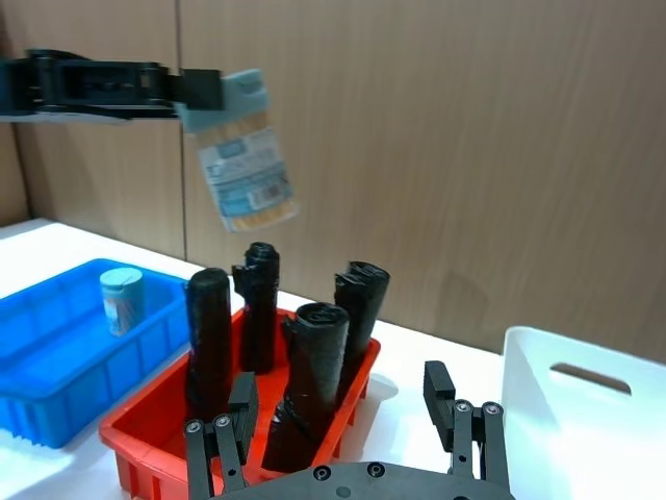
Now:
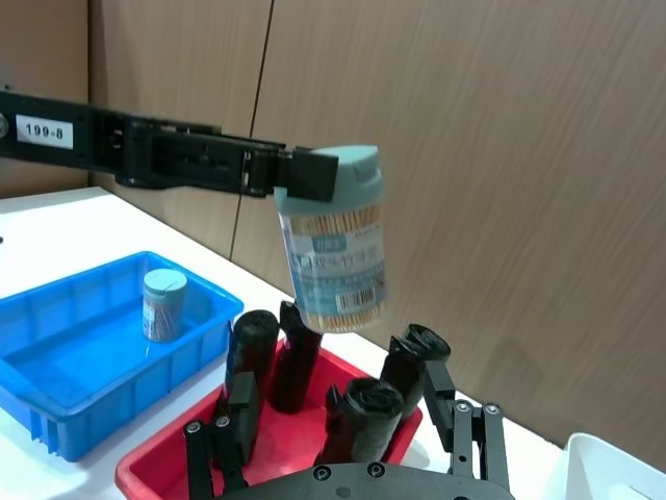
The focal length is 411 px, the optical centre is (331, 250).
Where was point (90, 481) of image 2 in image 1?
[78, 460]
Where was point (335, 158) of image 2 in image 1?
[216, 71]
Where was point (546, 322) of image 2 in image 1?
[478, 247]
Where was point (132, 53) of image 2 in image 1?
hidden
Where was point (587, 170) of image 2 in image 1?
[480, 103]
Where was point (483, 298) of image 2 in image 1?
[420, 239]
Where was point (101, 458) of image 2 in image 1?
[86, 440]
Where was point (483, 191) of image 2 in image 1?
[399, 141]
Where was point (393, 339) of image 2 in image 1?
[337, 276]
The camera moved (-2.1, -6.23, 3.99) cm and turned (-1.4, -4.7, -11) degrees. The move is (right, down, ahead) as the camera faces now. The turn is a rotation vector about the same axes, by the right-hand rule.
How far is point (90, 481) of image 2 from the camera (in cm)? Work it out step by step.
In image 1: (78, 460)
Lens distortion: small
With the camera's turn undone = (78, 460) rotated by (1.4, 4.7, 11) degrees = (93, 392)
Parallax in y = 392 - 481 = -89 px
Pixels from centre = 392 - 250 = 142 px
Depth = (focal length · move down - pixels from centre · move ahead) / parallax = (411 · (-6.23) - 142 · 3.99) / (-89) = (-2560.53 - 566.58) / (-89) = -3127.11 / (-89) = 35.1 cm
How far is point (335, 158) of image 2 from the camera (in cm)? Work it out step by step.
In image 1: (216, 71)
Lens distortion: small
With the camera's turn undone = (216, 71) rotated by (1.4, 4.7, 11) degrees = (287, 46)
Parallax in y = 46 - 158 = -112 px
Pixels from centre = 46 - 250 = -204 px
Depth = (focal length · move down - pixels from centre · move ahead) / parallax = (411 · (-6.23) - (-204) · 3.99) / (-112) = (-2560.53 - (-813.96)) / (-112) = -1746.57 / (-112) = 15.6 cm
